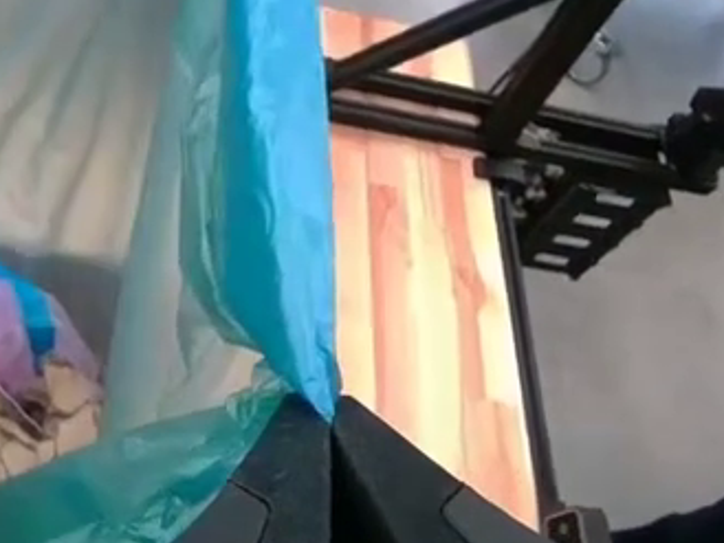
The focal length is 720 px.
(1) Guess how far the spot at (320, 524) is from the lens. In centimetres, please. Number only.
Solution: 6.5
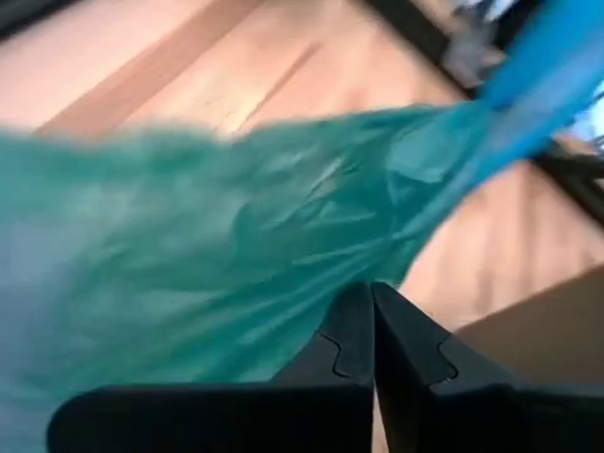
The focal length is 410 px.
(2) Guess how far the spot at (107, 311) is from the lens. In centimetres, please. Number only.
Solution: 23.6
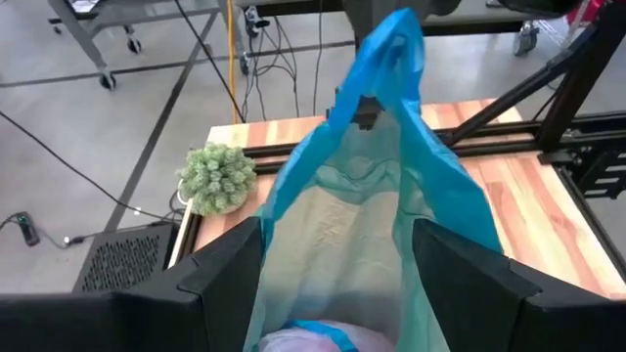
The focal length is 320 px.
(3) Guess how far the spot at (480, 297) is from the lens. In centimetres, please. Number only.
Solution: 7.1
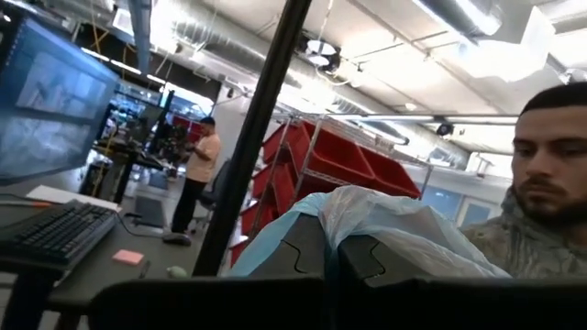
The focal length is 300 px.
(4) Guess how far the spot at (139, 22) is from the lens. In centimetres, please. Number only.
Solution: 310.2
